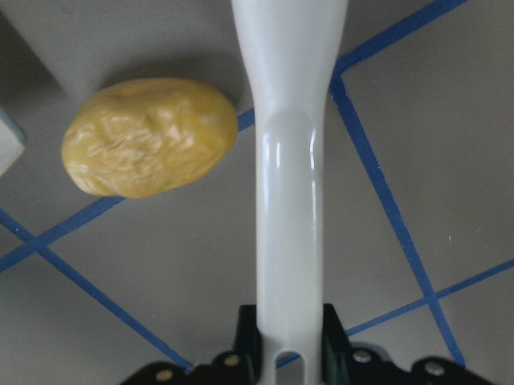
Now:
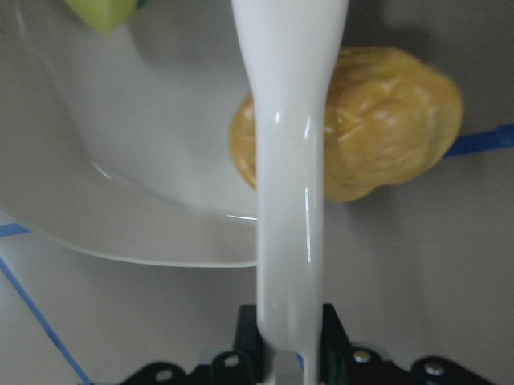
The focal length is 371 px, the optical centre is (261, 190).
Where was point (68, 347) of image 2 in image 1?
out of view
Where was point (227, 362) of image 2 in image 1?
on the gripper
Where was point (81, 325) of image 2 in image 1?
out of view
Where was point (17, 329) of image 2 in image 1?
out of view
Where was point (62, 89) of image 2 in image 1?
out of view
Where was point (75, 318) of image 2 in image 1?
out of view
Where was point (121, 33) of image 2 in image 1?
out of view
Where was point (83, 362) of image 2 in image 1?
out of view
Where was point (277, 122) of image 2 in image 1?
moved
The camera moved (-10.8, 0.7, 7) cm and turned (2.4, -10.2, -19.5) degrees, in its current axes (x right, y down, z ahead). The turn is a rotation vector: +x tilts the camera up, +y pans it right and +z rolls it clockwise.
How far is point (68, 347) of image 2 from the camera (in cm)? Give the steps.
Match in image 1: out of view, so can't triangulate
Depth by eye ≈ 35.8 cm
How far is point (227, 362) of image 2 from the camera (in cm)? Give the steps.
Match in image 1: it moves with the camera, so can't triangulate
Depth by eye ≈ 11.1 cm
